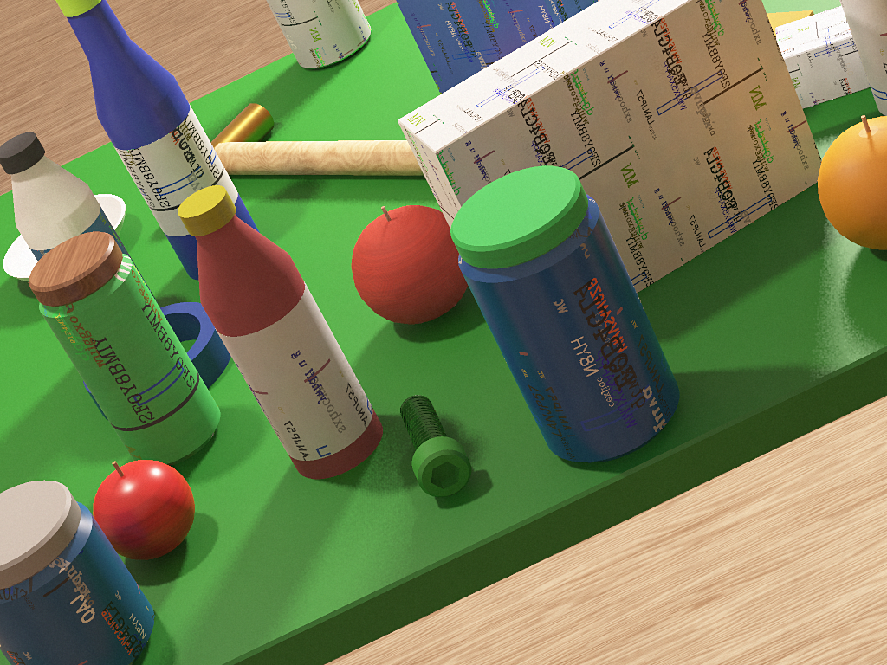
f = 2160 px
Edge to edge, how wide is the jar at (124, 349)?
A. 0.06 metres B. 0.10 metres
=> A. 0.06 metres
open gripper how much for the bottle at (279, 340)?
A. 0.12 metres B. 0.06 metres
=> B. 0.06 metres
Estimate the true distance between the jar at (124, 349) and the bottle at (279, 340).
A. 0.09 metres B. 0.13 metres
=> B. 0.13 metres
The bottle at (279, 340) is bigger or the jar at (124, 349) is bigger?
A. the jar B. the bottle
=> B. the bottle
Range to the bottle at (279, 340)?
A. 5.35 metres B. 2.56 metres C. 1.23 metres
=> C. 1.23 metres
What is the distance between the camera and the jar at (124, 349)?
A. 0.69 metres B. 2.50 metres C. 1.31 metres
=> C. 1.31 metres
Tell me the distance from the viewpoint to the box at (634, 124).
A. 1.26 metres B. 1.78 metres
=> A. 1.26 metres
